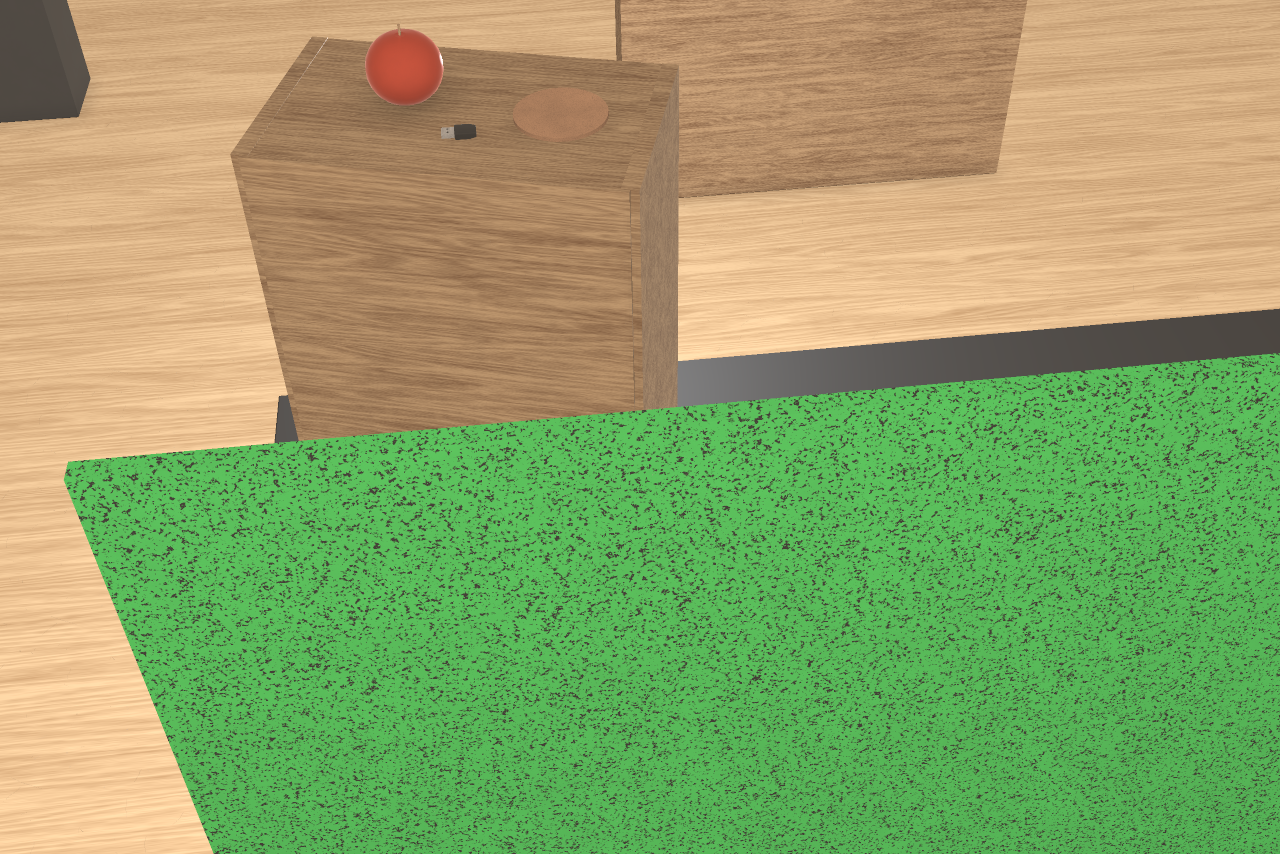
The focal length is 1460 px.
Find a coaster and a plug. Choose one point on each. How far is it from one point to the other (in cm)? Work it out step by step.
Coaster: at (560, 114), depth ≈ 134.5 cm
Plug: at (459, 132), depth ≈ 131.9 cm
Difference across the image ≈ 9.2 cm
Depth difference = 134.5 - 131.9 = 2.6 cm
Total distance = √(difference across the image² + depth difference²) = √(9.2² + 2.6²) = 9.6 cm
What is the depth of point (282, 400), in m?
2.034
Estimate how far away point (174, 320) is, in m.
3.158
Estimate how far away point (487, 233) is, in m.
1.315
